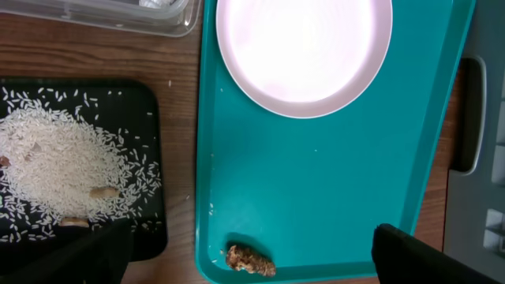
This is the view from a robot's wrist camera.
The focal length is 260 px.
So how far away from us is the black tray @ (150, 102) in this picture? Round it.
10 inches or so.
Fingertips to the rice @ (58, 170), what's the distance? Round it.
About 10 inches from the rice @ (58, 170).
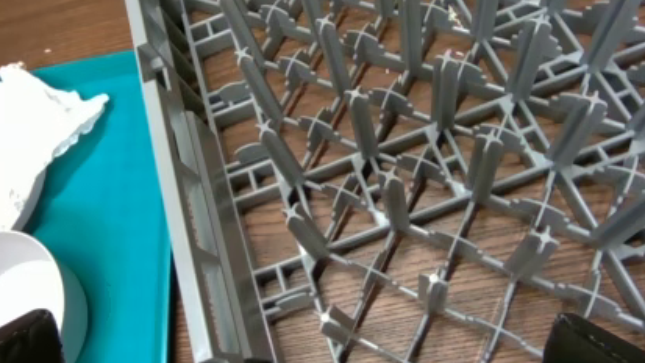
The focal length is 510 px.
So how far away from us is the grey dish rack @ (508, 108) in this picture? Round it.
13 inches or so.
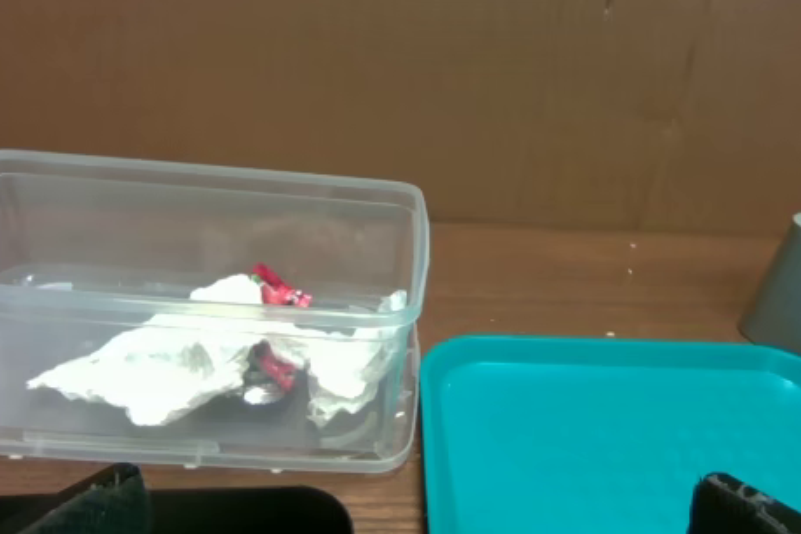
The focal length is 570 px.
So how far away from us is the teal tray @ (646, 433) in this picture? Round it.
14 inches or so.
